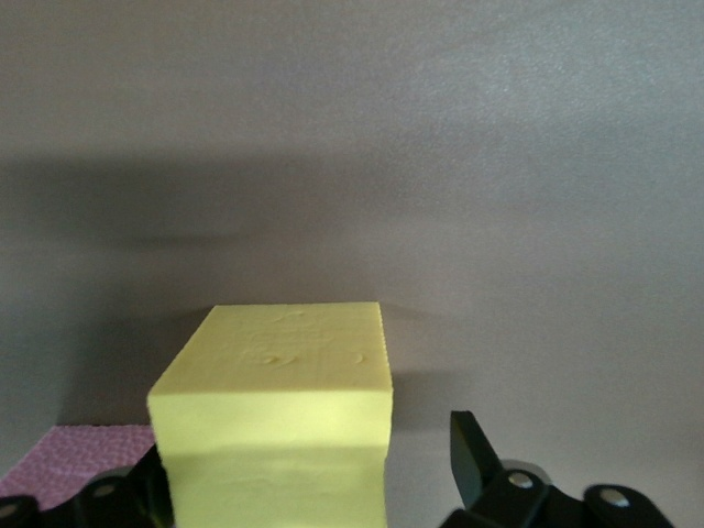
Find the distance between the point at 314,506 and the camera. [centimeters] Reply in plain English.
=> Looking through the camera, the point at 314,506 is about 11.3 centimeters away.
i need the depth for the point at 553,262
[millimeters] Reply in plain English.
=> The camera sees the point at 553,262 at a depth of 158 millimeters.
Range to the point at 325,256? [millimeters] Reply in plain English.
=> Along the camera's viewing axis, the point at 325,256 is 154 millimeters out.
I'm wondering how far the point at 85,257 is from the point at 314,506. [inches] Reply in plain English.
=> The real-world distance between the point at 314,506 and the point at 85,257 is approximately 4.6 inches.
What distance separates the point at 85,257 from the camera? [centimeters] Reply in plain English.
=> Looking through the camera, the point at 85,257 is about 15.3 centimeters away.
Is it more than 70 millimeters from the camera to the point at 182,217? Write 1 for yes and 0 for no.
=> 1
